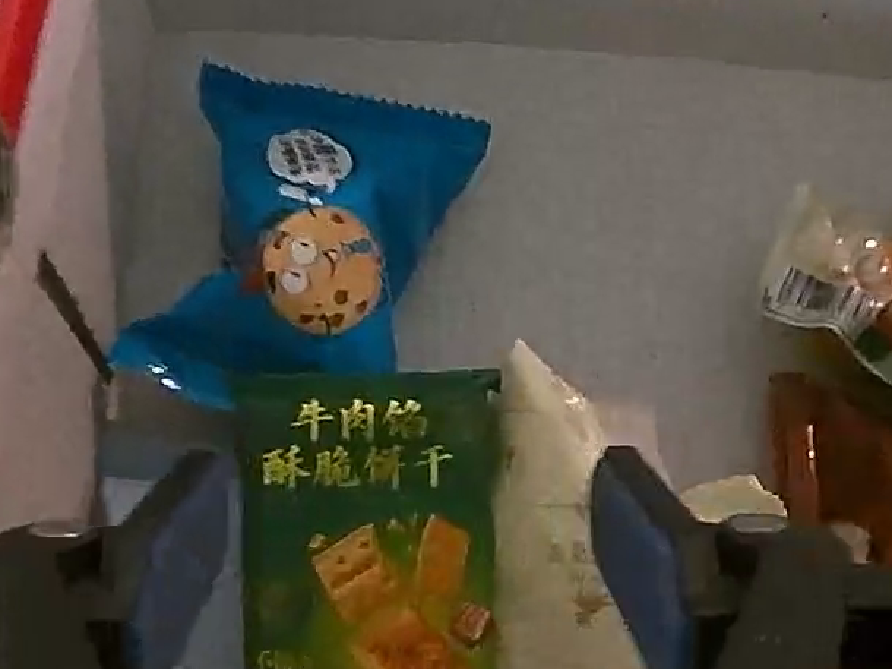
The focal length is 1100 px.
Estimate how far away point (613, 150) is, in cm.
28.2
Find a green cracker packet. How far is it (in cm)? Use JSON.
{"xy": [367, 476], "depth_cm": 20.2}
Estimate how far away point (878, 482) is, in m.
0.220
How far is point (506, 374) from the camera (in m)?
0.216
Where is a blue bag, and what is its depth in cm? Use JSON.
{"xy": [335, 192], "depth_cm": 23.0}
